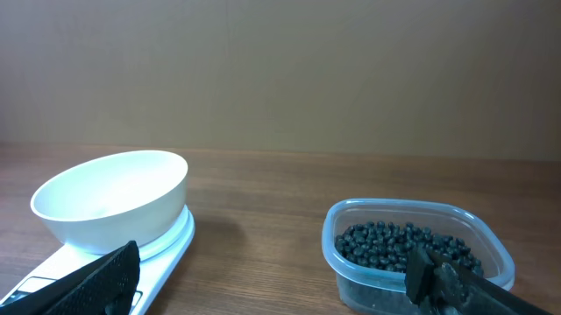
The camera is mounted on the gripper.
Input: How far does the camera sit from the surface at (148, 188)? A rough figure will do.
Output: 41 centimeters.
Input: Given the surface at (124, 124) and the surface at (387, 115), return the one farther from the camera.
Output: The surface at (124, 124).
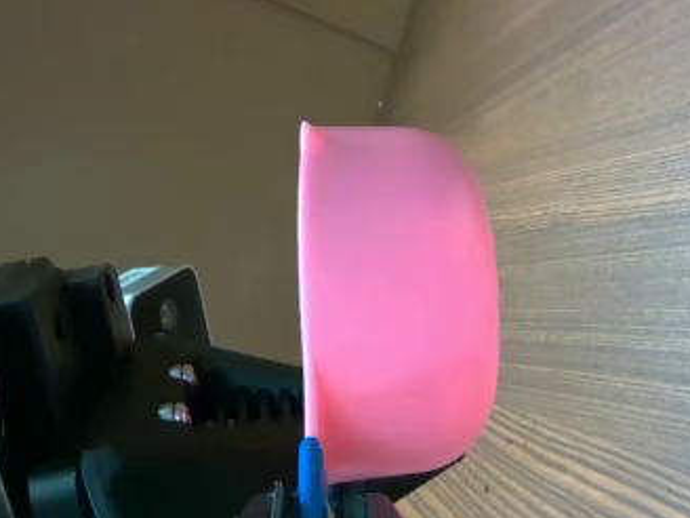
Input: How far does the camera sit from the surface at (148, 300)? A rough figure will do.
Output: 21 centimeters.
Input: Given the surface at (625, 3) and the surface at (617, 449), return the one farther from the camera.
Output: The surface at (625, 3).
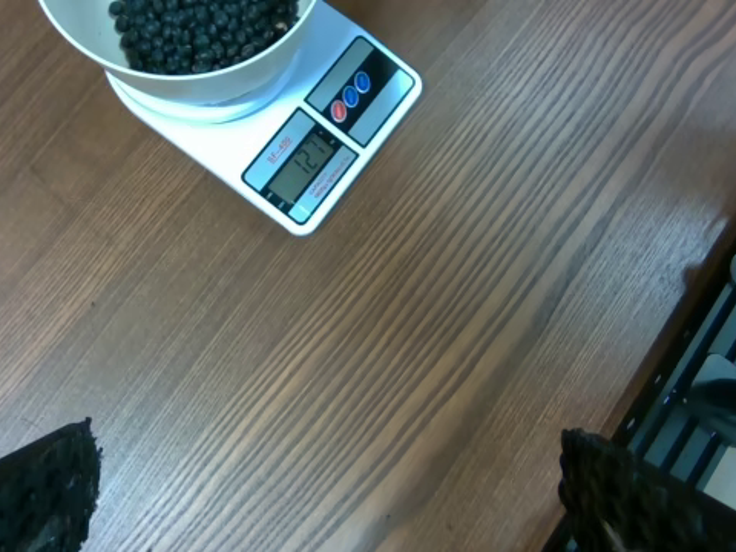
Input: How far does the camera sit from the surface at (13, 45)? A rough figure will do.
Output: 35 centimeters.
